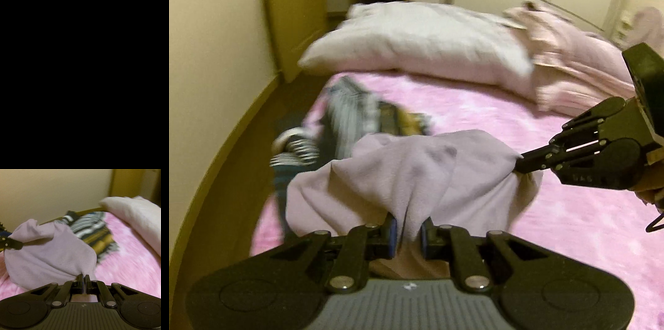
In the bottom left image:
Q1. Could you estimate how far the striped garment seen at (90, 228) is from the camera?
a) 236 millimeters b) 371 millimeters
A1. b)

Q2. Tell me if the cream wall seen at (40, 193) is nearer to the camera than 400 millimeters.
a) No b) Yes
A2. a)

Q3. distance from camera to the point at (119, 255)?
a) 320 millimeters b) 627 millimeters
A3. a)

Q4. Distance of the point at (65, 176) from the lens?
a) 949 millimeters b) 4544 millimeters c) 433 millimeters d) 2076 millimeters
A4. a)

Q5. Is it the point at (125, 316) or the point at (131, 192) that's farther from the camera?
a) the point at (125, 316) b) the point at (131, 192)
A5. b)

